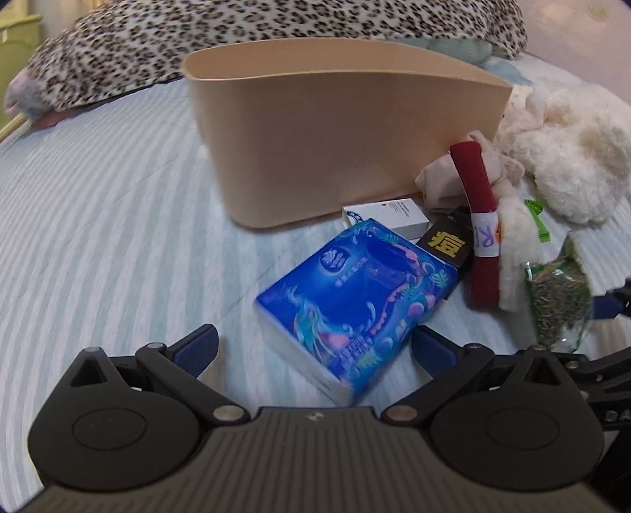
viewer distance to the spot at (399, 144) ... 193 mm
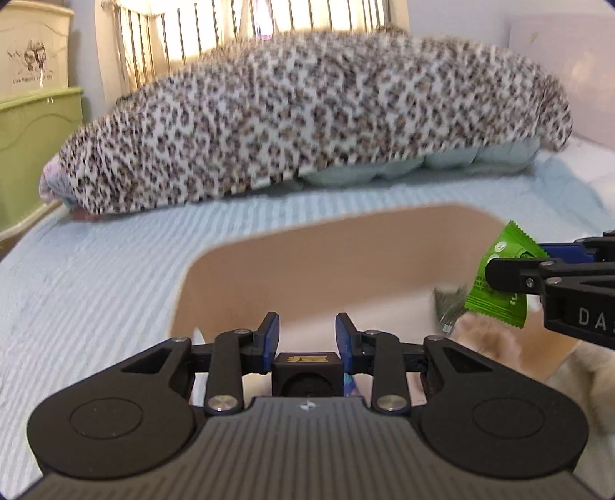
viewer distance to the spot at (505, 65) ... 467 mm
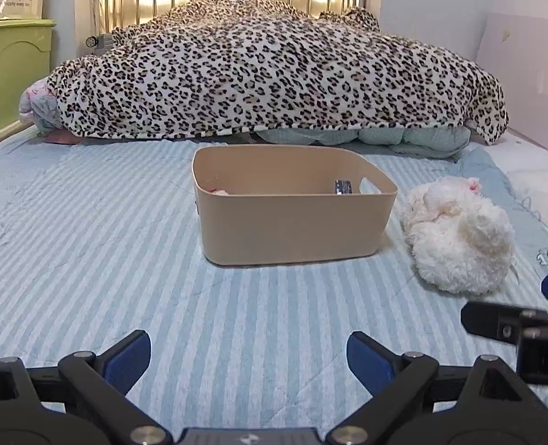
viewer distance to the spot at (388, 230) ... 601 mm
